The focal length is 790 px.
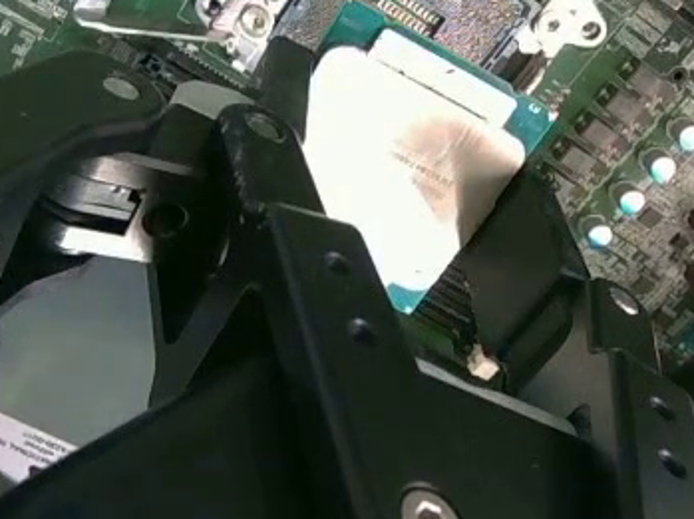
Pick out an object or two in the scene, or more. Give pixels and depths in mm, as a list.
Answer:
- cpu (416, 172): 150 mm

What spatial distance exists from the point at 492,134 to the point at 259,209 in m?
0.066

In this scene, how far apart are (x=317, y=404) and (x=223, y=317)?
27 mm

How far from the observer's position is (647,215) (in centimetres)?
25.9

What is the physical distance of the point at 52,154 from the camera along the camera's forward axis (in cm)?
9.0

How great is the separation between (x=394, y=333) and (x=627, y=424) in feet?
0.101

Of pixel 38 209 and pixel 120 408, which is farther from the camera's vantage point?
pixel 120 408

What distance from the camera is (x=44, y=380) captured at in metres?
0.176

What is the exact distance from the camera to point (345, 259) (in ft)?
0.302

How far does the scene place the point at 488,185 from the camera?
15.2 centimetres

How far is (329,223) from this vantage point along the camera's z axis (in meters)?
0.097

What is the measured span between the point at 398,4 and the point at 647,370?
14.5 cm

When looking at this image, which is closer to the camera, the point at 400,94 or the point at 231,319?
the point at 231,319

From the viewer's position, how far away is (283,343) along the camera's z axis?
8.2 centimetres

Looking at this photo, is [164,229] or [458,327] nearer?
[164,229]

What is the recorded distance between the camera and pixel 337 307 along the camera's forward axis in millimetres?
84

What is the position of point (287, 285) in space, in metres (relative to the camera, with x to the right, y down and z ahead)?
(-0.006, 0.003, 0.084)

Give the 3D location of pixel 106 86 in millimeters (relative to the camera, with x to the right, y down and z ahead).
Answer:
(-33, -23, 105)
